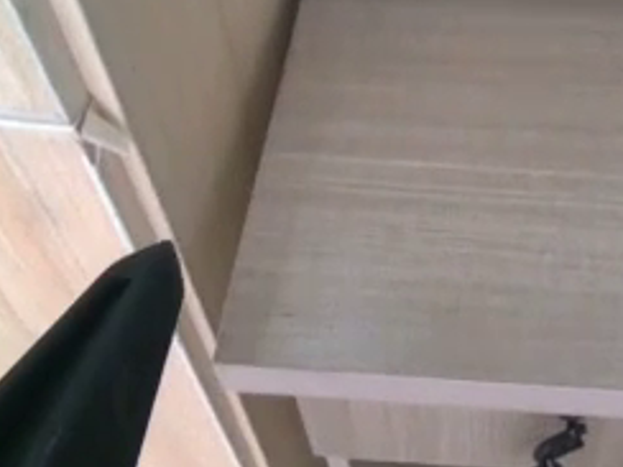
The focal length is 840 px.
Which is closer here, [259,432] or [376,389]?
[376,389]

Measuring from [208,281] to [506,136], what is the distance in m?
0.18

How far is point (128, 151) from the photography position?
369mm

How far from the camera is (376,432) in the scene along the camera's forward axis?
465mm

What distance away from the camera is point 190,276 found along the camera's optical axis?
0.44 m

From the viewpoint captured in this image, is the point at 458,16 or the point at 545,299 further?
the point at 458,16

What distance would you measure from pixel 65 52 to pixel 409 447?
0.28 meters

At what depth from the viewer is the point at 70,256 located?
414 mm

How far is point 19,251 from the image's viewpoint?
41.8 cm

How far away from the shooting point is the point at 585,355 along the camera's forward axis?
37.2 centimetres

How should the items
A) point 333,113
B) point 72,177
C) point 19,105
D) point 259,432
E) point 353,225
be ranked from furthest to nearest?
point 259,432, point 333,113, point 353,225, point 72,177, point 19,105

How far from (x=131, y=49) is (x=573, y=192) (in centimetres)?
22.4

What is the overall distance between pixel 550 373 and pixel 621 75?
0.20m

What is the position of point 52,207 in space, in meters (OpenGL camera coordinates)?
(-0.111, 0.010, -0.384)

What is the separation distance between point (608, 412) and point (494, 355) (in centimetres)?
6.0

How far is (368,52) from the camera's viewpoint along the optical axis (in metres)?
0.51

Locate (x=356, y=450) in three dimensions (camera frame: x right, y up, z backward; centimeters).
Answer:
(2.6, -12.8, -49.2)

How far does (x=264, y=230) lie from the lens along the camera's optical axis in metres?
0.43

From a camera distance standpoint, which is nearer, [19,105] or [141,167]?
[19,105]

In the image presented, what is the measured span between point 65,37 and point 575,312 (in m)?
0.24

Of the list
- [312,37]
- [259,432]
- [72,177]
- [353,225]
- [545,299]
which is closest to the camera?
[72,177]

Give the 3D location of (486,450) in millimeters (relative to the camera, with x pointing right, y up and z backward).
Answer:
(98, -123, -462)

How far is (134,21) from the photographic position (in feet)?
1.17
